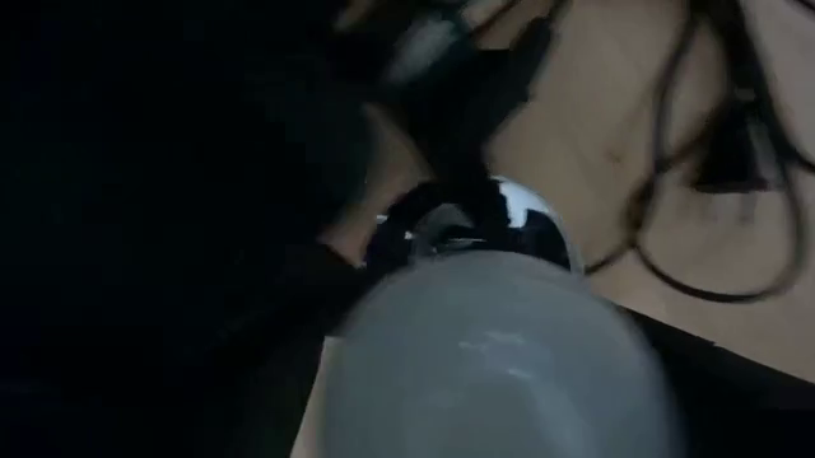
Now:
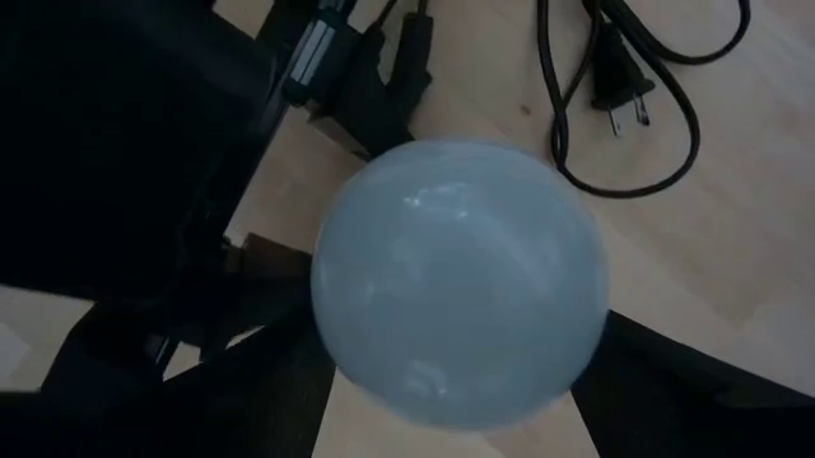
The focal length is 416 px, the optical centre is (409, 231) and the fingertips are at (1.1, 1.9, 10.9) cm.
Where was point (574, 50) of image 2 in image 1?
[692, 115]
